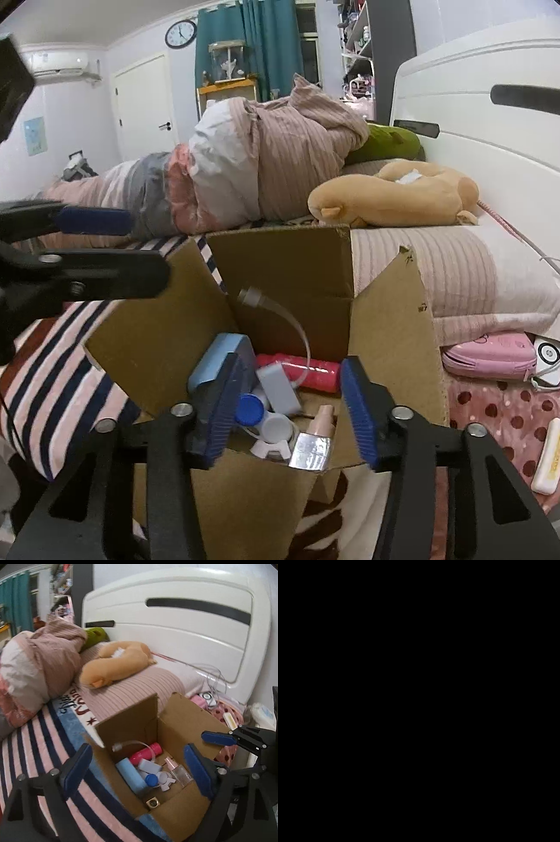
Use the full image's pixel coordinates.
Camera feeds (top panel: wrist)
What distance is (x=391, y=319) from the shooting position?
15.0 centimetres

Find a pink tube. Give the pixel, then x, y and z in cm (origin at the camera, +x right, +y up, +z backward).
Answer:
[302, 369], at (2.3, -9.5, -26.9)

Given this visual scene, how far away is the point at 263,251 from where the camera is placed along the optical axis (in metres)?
0.233

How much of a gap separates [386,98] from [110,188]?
1368mm

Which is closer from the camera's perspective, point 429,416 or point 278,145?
point 429,416

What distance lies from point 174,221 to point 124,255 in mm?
662

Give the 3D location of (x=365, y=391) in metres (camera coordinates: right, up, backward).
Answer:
(0.030, -0.040, -0.086)

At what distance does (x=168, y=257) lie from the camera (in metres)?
0.219

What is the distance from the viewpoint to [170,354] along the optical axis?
20.2 centimetres

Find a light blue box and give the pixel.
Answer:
[220, 358]

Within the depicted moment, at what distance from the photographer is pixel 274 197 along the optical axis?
2.143 ft

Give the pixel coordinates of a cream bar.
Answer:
(550, 457)

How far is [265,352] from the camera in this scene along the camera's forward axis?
12.10 inches

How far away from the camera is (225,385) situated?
0.331 feet

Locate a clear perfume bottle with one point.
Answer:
(315, 444)

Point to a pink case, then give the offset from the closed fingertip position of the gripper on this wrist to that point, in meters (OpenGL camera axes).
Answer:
(487, 355), offset (0.234, -0.041, -0.101)

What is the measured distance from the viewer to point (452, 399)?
22.5 cm

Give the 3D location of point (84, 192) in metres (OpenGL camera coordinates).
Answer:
(-0.618, 0.287, -0.637)

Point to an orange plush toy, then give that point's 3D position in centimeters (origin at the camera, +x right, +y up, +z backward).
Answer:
(397,194), at (20.0, 15.2, -41.1)

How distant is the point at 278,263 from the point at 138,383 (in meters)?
0.154

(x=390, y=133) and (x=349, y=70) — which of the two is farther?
(x=349, y=70)

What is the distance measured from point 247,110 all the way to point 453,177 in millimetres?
496

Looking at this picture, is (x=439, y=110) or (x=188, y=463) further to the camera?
(x=439, y=110)
